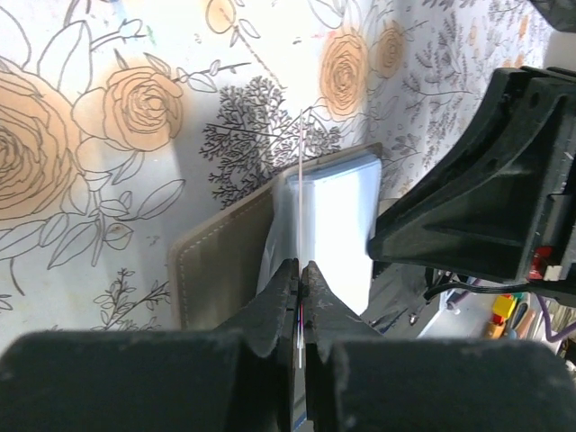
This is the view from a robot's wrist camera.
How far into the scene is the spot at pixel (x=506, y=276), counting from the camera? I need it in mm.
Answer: about 199 mm
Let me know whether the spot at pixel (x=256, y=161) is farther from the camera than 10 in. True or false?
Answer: false
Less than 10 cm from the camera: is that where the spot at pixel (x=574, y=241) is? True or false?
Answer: false
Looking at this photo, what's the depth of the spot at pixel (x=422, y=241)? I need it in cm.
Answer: about 20.9 cm
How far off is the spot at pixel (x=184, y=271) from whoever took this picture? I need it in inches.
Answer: about 6.0 in
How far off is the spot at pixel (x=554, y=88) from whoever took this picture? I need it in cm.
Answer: about 15.5 cm
